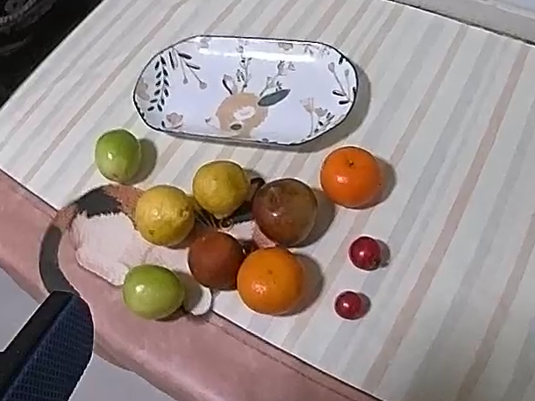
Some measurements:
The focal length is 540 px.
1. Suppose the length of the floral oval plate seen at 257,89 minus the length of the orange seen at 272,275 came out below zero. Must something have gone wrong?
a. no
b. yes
b
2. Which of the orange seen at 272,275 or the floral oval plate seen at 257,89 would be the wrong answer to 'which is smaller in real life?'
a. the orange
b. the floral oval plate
b
